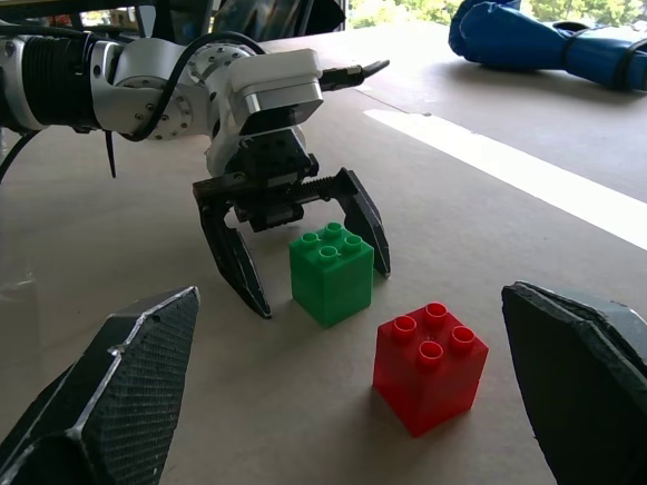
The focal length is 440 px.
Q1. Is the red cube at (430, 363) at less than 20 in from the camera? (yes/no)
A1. Yes

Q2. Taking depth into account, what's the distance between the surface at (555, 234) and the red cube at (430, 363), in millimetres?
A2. As the crow flies, the surface at (555, 234) to the red cube at (430, 363) is 180 mm.

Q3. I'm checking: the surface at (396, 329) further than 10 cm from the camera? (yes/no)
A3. Yes

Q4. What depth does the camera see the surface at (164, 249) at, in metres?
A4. The surface at (164, 249) is at a depth of 0.281 m.

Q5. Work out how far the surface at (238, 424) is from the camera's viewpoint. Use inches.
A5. Along the camera's viewing axis, the surface at (238, 424) is 7.1 in out.

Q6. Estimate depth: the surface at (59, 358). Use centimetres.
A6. Looking through the camera, the surface at (59, 358) is about 20.9 cm away.

